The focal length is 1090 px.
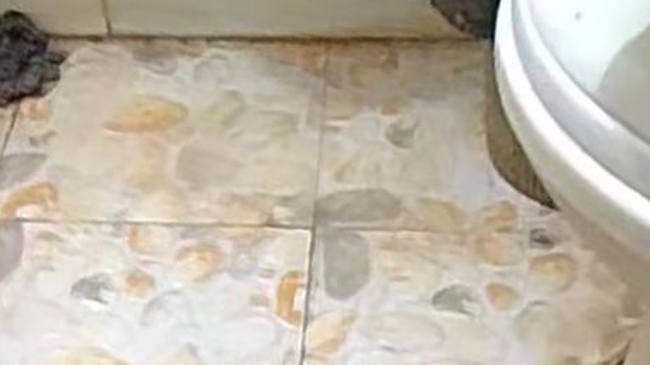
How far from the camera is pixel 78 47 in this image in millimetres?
1155

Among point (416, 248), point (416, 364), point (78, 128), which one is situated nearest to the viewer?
point (416, 364)

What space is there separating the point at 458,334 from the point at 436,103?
0.288 metres

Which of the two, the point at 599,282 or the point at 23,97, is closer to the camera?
the point at 599,282

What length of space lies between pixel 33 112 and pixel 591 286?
1.832ft

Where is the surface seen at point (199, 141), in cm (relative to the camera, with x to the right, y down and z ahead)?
(-12.0, -3.9, 104.3)

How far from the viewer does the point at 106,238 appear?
97.0 cm

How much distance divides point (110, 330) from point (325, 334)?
17.7 centimetres

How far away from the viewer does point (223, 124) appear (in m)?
1.073

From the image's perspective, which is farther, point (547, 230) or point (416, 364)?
point (547, 230)

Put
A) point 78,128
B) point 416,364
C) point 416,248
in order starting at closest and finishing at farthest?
point 416,364
point 416,248
point 78,128

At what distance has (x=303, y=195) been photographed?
3.269 feet

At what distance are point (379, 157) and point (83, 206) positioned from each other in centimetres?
28.2

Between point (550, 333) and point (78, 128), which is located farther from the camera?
point (78, 128)

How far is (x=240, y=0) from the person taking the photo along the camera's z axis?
1116 millimetres

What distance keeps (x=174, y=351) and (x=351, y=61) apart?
0.394 metres

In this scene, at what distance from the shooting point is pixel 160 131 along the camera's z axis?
1.058m

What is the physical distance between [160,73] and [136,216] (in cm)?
19.9

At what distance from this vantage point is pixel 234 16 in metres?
1.129

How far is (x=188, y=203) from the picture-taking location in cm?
99.7

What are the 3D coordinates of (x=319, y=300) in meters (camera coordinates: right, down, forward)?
(-0.005, 0.099, 0.918)

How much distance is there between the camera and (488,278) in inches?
36.38

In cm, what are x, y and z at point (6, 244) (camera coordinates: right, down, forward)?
(-28.3, 5.5, 96.6)
